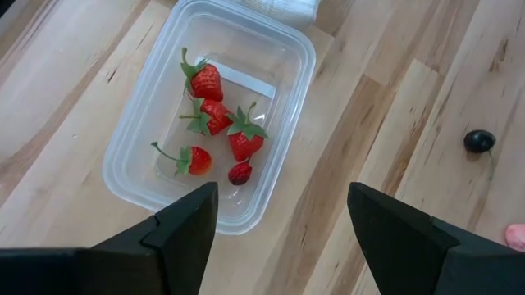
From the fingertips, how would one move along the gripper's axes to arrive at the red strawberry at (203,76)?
Left 0.063 meters, up 0.037 meters, forward 0.137 meters
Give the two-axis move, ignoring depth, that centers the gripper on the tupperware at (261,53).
Left 0.014 meters, up 0.055 meters
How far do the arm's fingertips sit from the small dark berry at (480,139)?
About 0.273 meters
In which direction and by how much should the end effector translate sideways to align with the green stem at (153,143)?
Left 0.110 meters
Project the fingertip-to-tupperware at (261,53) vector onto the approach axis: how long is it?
About 0.192 meters
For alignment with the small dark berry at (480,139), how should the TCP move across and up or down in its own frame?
Right 0.215 meters, down 0.028 meters
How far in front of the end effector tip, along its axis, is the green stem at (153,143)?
About 0.130 meters
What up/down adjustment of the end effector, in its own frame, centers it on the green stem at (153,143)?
Down 0.021 meters
